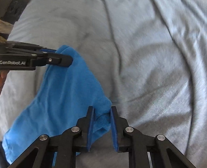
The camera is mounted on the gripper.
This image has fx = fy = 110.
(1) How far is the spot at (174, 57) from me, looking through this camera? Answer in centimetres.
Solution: The spot at (174, 57) sits about 14.1 centimetres away.
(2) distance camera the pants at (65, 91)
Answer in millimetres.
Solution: About 141 millimetres.
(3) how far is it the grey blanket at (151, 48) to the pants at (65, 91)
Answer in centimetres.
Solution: Looks like 15.5 centimetres.
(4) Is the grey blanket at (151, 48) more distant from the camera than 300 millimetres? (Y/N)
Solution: N.
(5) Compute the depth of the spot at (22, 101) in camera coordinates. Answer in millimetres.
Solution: I'd say 254 millimetres.
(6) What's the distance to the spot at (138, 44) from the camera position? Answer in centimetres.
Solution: 17.0 centimetres or so.
